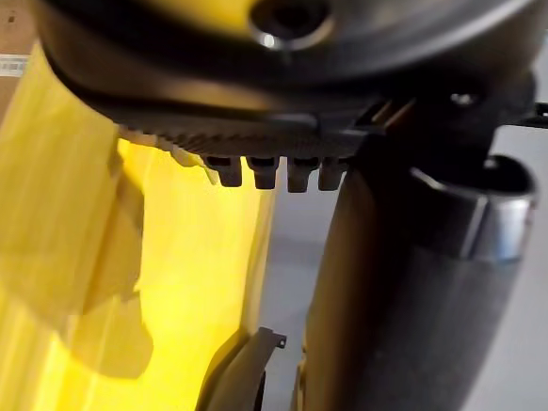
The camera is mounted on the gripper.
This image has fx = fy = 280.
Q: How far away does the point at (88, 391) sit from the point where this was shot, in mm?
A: Close to 92mm.
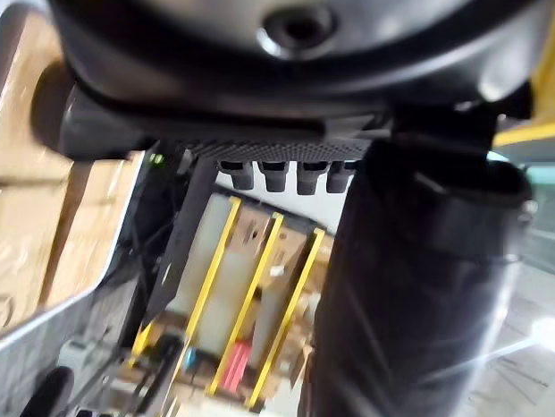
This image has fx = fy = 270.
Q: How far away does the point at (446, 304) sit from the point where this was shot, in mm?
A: Close to 50mm.
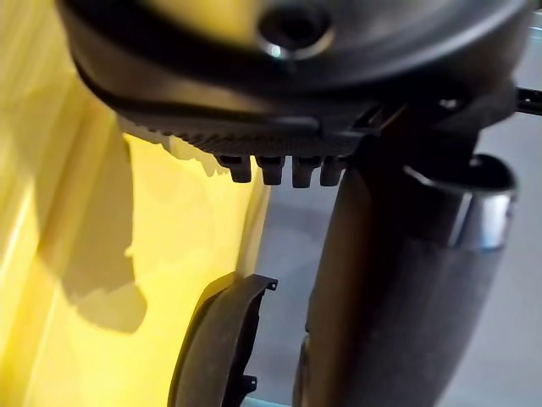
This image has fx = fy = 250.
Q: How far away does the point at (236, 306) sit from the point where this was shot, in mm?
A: Close to 231mm.
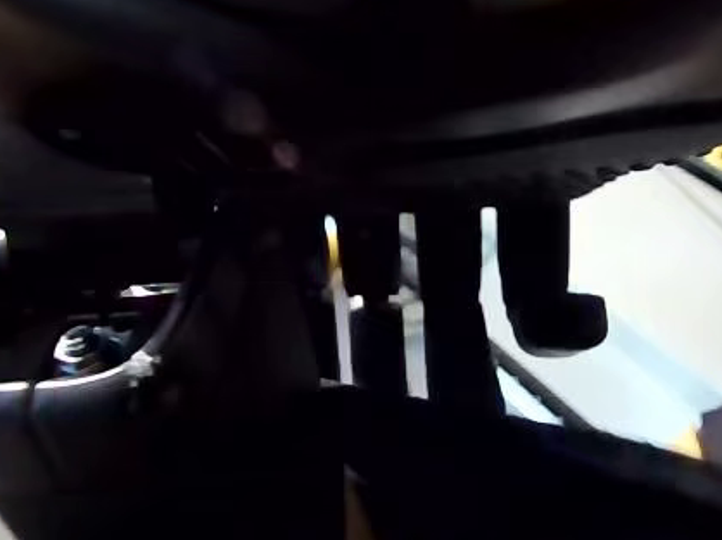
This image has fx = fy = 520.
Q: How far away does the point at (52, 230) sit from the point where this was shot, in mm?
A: Close to 70mm.
